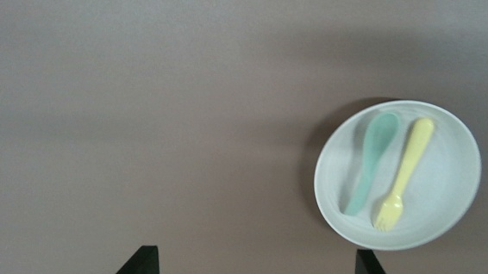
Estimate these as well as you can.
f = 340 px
If you stood where the camera is, facing the same way, which way, left or right, would you turn your head to look straight at the plate seen at (x=448, y=190)? -> right
Which side should I shove the plate seen at (x=448, y=190) from, left or right, so it slides out of the frame across the closer side edge? -> left
